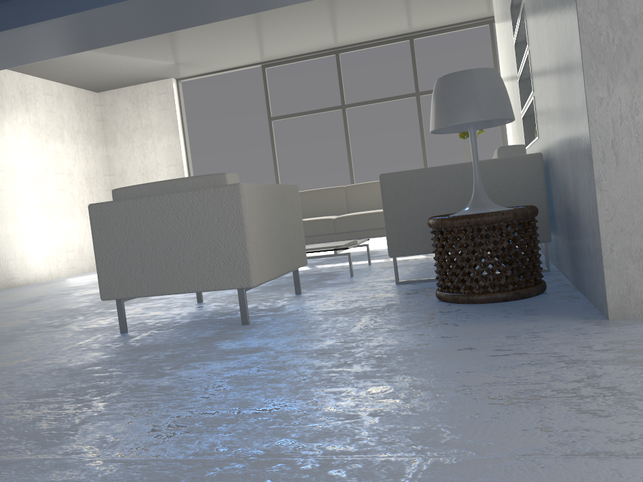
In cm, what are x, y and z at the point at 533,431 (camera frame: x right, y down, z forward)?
(38, 34, 107)

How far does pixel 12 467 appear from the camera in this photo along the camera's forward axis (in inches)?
46.9

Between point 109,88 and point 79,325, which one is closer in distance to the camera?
point 79,325

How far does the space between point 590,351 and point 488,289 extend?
81cm

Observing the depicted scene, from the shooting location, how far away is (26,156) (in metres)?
6.95

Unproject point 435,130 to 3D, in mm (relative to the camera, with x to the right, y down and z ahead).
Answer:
(498, -483, 2591)

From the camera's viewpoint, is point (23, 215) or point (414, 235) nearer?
point (414, 235)

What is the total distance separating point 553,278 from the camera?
2.75m

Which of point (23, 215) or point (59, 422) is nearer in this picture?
point (59, 422)

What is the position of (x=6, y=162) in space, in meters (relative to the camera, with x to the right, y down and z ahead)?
(-3.56, -0.89, 6.65)

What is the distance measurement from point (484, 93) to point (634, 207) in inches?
31.0

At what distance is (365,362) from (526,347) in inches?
17.3

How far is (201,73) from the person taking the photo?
804 cm

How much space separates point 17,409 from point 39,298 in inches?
140

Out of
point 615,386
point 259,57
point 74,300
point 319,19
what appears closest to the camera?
point 615,386

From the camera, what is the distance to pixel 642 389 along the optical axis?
121cm

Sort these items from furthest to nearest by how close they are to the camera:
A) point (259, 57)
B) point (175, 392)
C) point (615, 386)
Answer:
1. point (259, 57)
2. point (175, 392)
3. point (615, 386)

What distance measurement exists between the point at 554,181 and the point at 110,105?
7141mm

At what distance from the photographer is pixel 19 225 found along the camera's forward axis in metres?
6.75

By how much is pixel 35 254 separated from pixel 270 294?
4.72 meters

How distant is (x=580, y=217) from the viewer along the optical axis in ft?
7.01

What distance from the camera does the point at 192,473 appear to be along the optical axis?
1060 millimetres

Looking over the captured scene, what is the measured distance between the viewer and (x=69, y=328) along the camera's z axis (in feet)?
9.86
